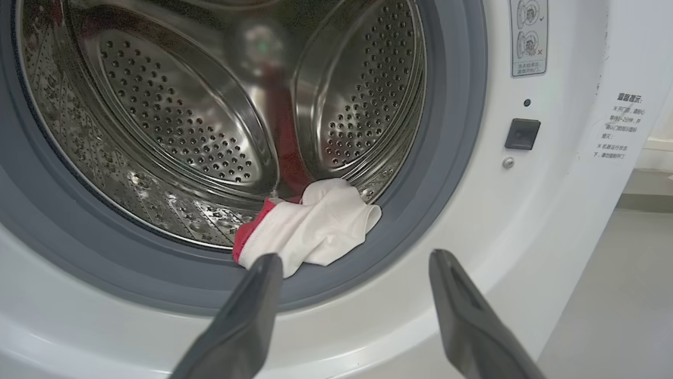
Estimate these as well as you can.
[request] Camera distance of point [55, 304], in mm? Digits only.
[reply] 277
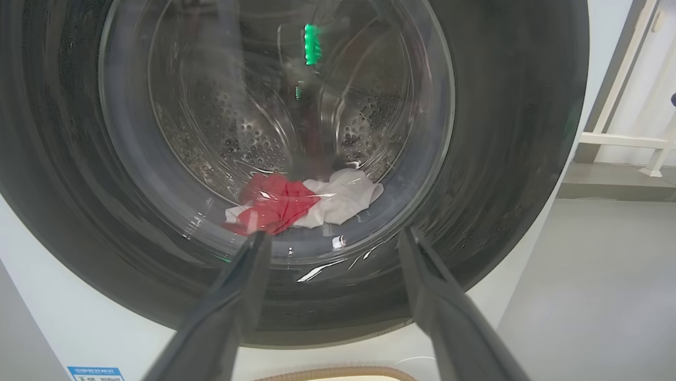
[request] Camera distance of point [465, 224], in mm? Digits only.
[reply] 309
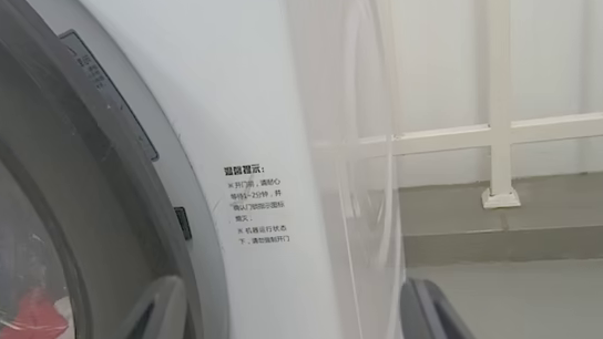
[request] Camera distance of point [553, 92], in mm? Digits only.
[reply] 1204
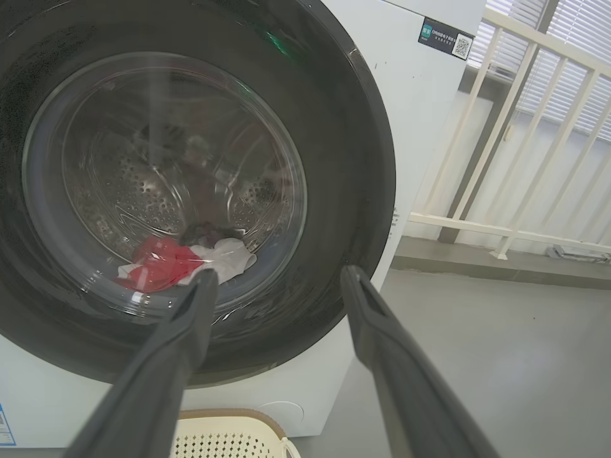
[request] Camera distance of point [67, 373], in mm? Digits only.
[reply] 389
